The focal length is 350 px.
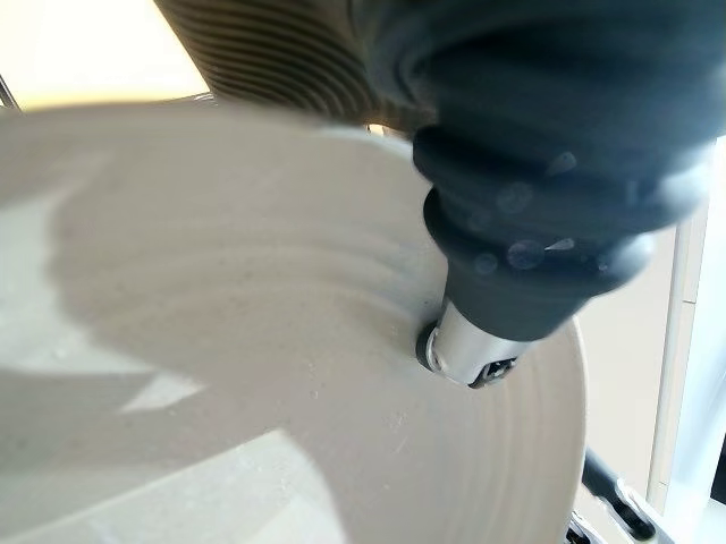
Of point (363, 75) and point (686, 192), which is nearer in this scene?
point (686, 192)

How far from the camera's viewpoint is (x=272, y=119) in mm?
94

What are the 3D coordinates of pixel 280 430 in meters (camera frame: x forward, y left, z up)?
(0.117, 0.030, -0.045)

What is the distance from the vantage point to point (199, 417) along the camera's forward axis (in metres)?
0.107

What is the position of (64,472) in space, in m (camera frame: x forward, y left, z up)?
(0.091, 0.079, -0.046)

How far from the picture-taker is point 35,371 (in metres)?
0.087

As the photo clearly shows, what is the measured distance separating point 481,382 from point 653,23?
0.087 meters

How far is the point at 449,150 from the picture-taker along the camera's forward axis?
2.58 inches

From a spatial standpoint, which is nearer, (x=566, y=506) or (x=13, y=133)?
(x=13, y=133)

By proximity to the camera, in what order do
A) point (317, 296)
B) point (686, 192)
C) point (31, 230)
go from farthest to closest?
point (317, 296), point (31, 230), point (686, 192)

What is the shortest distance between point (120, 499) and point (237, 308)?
60 millimetres

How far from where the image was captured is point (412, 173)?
0.332ft

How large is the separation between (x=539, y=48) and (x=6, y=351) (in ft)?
0.409

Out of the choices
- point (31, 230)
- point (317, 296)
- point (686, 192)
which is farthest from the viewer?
point (317, 296)

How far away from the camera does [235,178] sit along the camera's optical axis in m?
0.094

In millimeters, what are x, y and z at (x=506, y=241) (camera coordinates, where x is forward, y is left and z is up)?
(71, -27, 10)

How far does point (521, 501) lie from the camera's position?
13.1 cm

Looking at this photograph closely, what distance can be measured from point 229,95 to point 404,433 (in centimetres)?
12.2

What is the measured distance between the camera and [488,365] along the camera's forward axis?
0.101 metres

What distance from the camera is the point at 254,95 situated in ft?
0.316

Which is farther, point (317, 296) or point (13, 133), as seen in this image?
point (317, 296)

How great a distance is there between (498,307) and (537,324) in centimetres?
1.1
